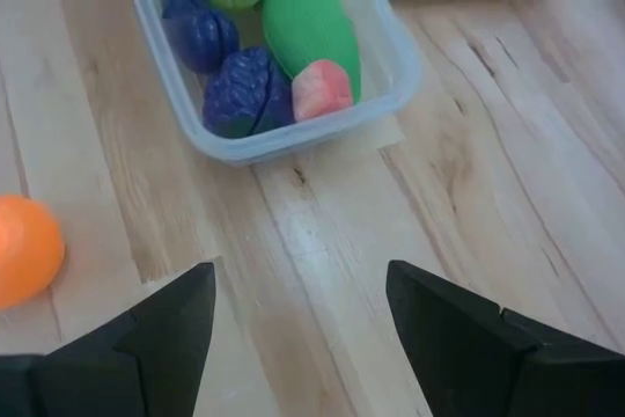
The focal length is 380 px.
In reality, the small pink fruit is 27 mm wide.
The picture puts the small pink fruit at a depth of 174 mm.
